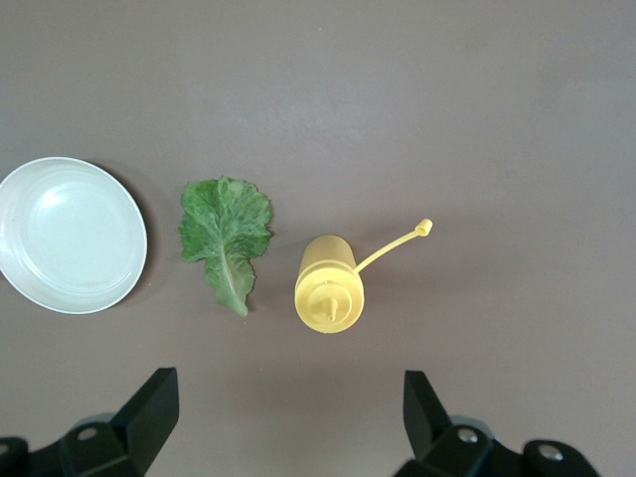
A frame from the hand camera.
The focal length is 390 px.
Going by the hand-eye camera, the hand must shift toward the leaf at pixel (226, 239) up.
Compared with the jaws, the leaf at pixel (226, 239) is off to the left.
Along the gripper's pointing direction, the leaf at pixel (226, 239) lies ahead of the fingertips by 32 cm.
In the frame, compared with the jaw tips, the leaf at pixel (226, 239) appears higher.
